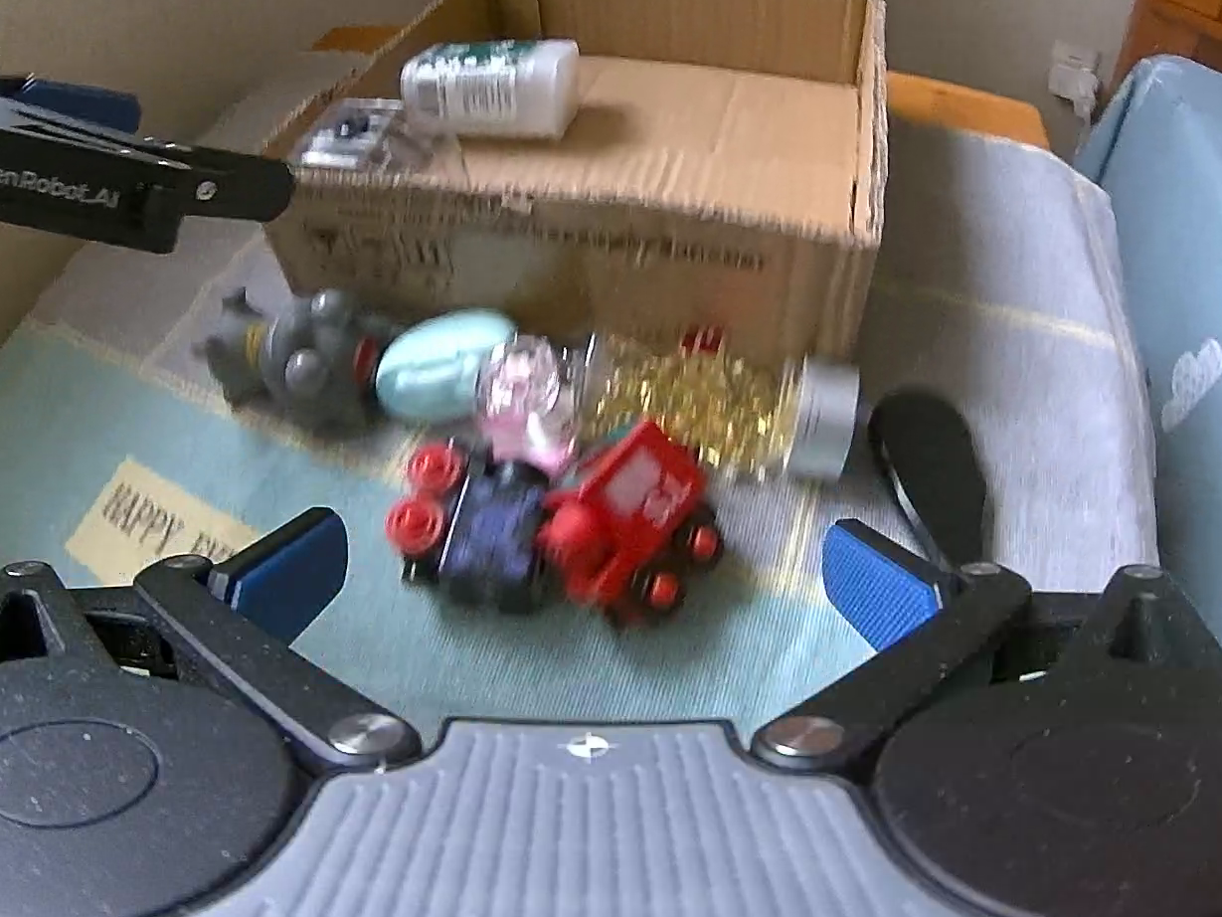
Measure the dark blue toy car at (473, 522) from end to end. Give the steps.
Actual span ~ 5.1 cm
Endpoints: (457, 600), (488, 450)
Span in the image = sqrt((488 - 457)**2 + (600 - 450)**2) = 153 px
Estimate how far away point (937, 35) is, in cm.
110.3
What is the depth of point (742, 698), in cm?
20.8
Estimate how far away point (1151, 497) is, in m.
0.244
